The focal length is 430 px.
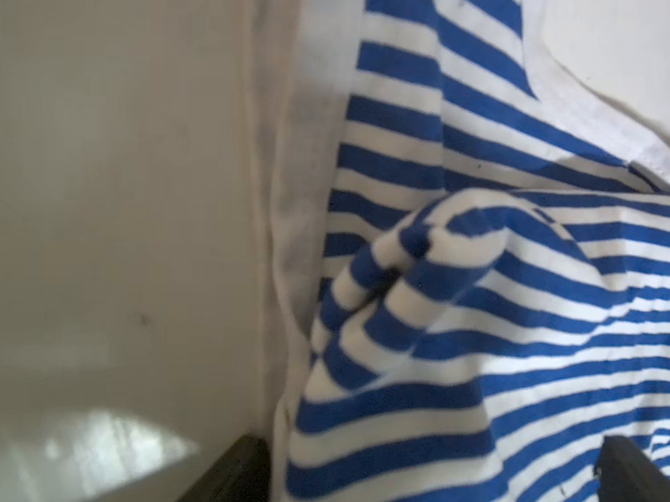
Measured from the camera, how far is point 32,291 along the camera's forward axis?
3.17 inches

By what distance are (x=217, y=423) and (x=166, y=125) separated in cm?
5.8

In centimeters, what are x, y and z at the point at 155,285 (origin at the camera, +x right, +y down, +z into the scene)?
(-3.1, 0.5, 8.8)

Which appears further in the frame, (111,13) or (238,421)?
(238,421)

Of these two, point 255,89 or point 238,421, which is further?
point 238,421

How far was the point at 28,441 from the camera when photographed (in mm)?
88

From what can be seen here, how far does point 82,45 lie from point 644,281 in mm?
159

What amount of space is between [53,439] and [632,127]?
15.5 cm

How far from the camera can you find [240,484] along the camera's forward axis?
3.57 inches

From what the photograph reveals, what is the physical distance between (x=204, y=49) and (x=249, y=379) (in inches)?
2.46

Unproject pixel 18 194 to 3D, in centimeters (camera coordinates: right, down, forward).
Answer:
(-4.5, -0.8, 7.6)

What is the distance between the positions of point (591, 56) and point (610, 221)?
4.6 cm

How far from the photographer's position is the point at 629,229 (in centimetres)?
11.8

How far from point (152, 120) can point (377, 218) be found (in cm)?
4.3

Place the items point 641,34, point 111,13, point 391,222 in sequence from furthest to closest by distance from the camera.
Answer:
point 641,34, point 391,222, point 111,13

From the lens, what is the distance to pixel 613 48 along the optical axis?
0.111 meters

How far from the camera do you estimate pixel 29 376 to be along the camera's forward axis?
8.5 cm

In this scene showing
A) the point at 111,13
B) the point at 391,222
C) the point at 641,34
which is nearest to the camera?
the point at 111,13

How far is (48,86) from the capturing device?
72 mm

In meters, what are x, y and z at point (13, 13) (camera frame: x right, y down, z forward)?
(-0.042, -0.030, 0.067)

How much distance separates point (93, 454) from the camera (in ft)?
0.306

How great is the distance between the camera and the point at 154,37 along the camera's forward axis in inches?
2.91

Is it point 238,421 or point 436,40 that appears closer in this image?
point 436,40
